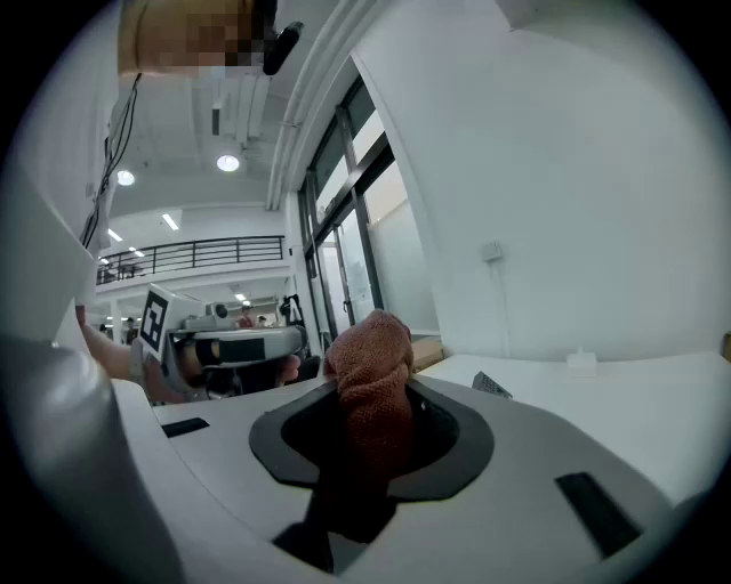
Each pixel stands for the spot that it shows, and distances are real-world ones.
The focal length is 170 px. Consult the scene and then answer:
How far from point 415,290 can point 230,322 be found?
148.9cm

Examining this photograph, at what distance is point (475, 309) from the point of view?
2.549 feet

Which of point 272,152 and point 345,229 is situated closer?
point 345,229

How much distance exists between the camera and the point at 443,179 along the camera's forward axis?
2.695 ft

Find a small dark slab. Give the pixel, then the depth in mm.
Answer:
(490, 386), 367 mm

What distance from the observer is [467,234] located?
76.9 centimetres

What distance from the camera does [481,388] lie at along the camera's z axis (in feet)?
1.203

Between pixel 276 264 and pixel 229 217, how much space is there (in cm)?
210.3

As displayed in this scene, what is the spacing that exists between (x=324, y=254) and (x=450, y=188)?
3.004 m

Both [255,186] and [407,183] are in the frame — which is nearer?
[407,183]

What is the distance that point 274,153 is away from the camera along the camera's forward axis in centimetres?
320.4

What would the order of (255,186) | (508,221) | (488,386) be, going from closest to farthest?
1. (488,386)
2. (508,221)
3. (255,186)

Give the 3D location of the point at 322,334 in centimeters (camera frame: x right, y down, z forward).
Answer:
(-114.4, 109.3, 391.4)

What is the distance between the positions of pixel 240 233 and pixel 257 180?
1.794 meters

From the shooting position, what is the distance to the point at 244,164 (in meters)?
3.502

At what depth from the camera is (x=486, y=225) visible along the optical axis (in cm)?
68.5

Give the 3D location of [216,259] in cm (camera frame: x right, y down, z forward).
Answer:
(-399.9, -74.9, 356.4)

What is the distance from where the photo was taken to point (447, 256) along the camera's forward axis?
2.903ft
